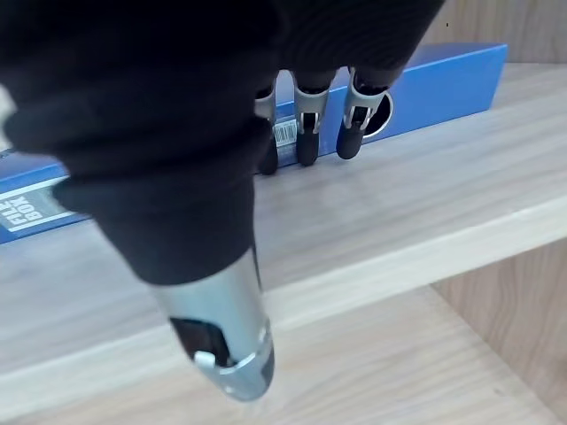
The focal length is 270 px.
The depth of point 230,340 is 7 cm.
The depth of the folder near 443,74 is 17 cm.
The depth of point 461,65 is 17 cm.
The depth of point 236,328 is 7 cm.
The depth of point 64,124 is 4 cm.
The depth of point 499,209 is 11 cm.
